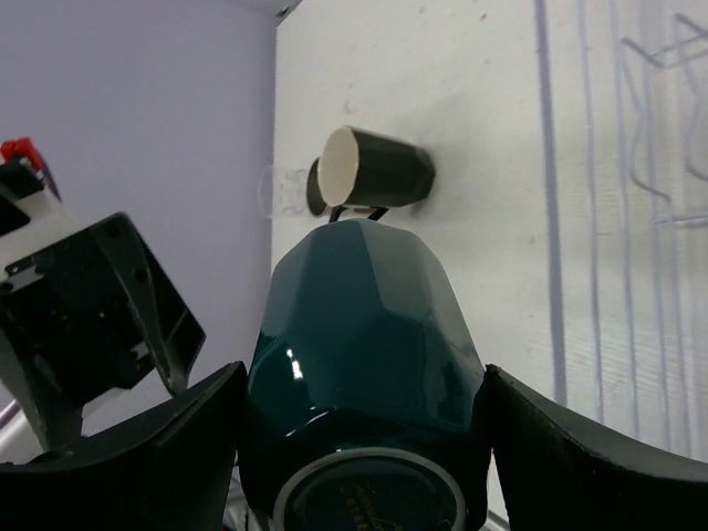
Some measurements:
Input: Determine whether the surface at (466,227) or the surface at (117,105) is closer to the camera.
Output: The surface at (466,227)
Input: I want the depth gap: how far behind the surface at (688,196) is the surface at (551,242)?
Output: 85 millimeters
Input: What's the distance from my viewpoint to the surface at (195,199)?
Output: 877 millimeters
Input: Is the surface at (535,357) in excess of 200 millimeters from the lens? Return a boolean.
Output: True
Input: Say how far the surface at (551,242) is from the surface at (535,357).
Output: 103 millimeters
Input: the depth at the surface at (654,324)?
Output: 303 millimeters
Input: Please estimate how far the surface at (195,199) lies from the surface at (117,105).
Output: 211 millimeters
